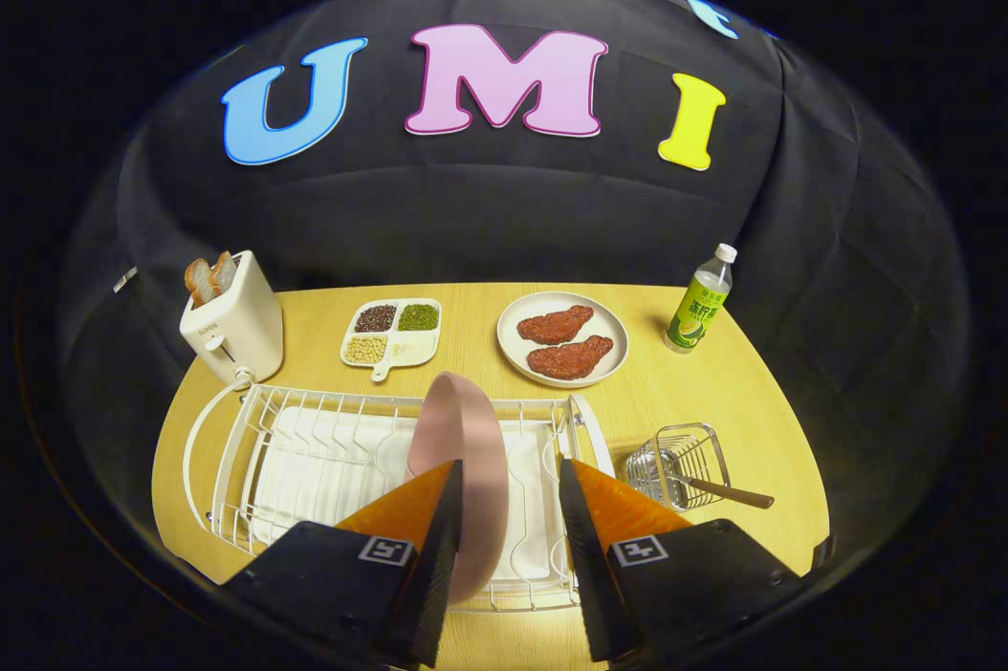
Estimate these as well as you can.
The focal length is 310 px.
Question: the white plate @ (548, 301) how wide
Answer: Around 0.198 meters, I'd say.

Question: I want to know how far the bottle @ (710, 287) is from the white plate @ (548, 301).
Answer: Somewhere around 0.263 meters.

